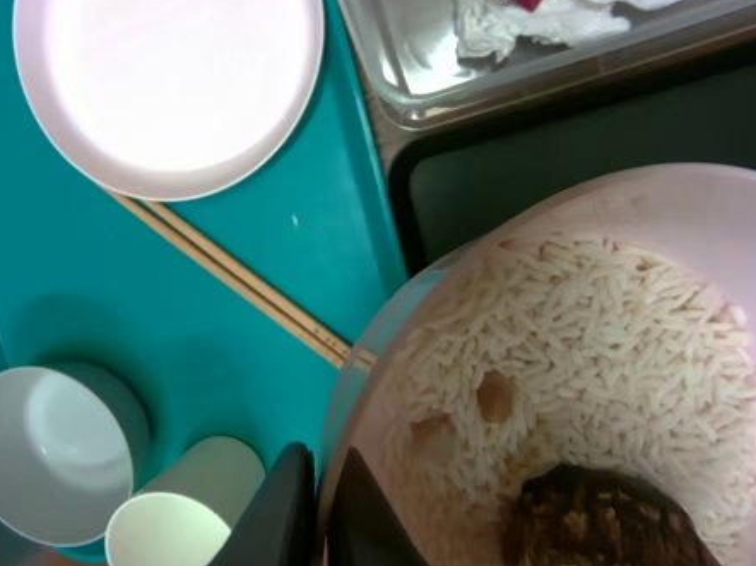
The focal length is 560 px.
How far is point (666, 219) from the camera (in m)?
0.121
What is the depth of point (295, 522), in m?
0.068
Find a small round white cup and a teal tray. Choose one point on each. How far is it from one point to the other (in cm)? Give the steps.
Small round white cup: at (55, 421), depth ≈ 38.9 cm
Teal tray: at (70, 284), depth ≈ 37.1 cm
Offset in the image plane ≈ 9.9 cm
Depth offset = 38.9 − 37.1 = 1.8 cm
Total distance = √(offset in the image plane² + depth offset²) = √(9.9² + 1.8²) = 10.1 cm
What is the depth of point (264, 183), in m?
0.334
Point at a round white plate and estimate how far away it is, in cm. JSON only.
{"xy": [170, 53], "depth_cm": 33.1}
